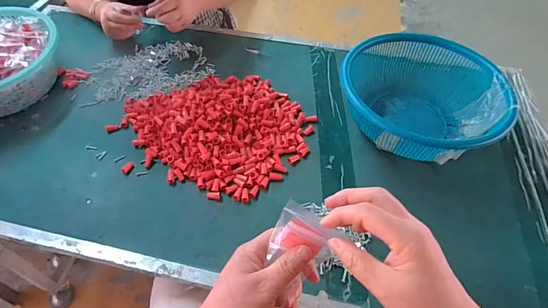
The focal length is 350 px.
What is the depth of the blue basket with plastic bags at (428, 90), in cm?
66.1
